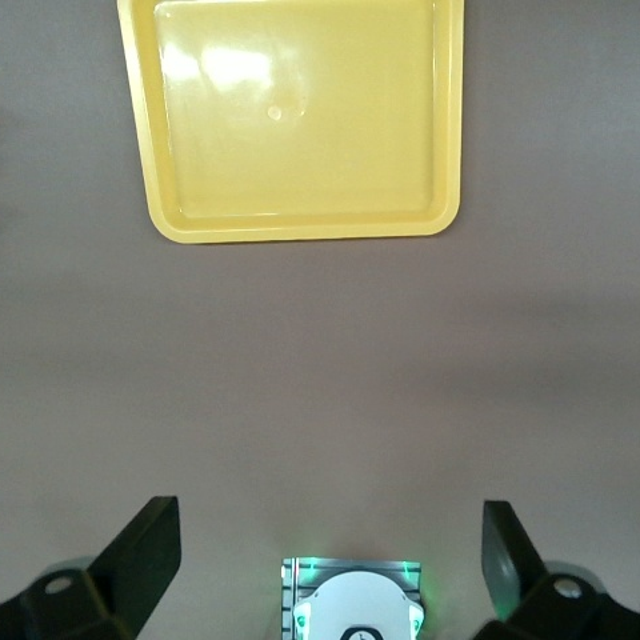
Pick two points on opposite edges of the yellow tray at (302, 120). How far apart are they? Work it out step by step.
True size ≈ 33.4 cm
Opposite edges: (136, 122), (462, 122)
Size in the image = 462 − 136 = 326 px
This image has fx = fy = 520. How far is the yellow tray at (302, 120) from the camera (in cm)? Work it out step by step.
Distance = focal length × true size ÷ size in the image = 520 × 33.4 ÷ 326 = 53.3 cm
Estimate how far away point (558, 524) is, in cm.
71.8
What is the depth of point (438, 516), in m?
0.709
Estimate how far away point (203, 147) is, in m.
0.556
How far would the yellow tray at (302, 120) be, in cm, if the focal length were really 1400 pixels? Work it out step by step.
Distance = focal length × true size ÷ size in the image = 1400 × 33.4 ÷ 326 = 143.4 cm
